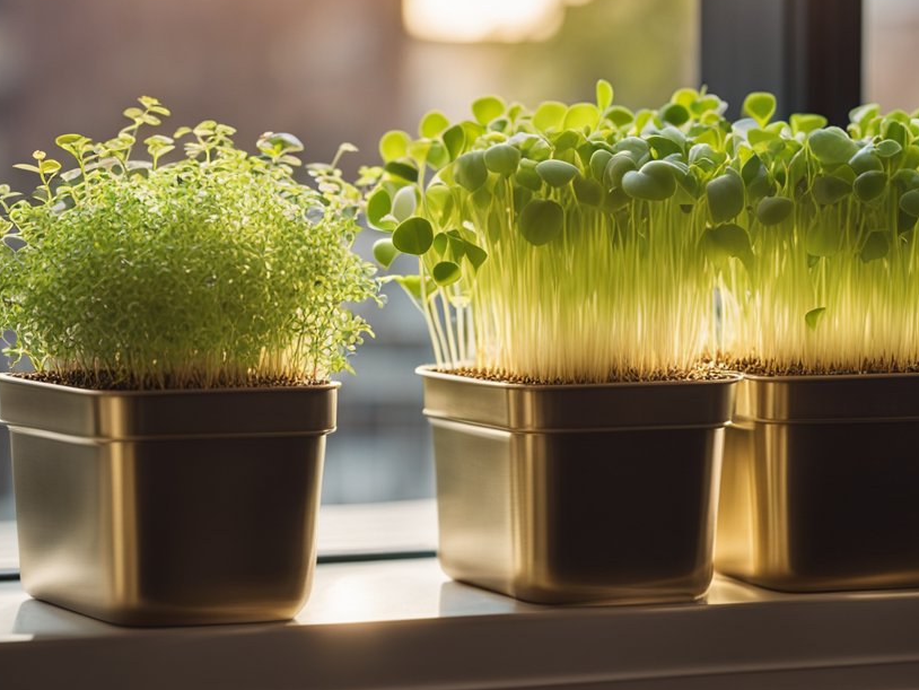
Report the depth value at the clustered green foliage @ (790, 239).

70.7 centimeters

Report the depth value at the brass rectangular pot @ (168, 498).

62.7 centimeters

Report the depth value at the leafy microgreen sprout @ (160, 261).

63.5 centimeters

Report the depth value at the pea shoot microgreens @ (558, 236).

67.4 centimeters

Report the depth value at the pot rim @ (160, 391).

62.2 centimeters

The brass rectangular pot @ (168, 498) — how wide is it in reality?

9.6 centimeters

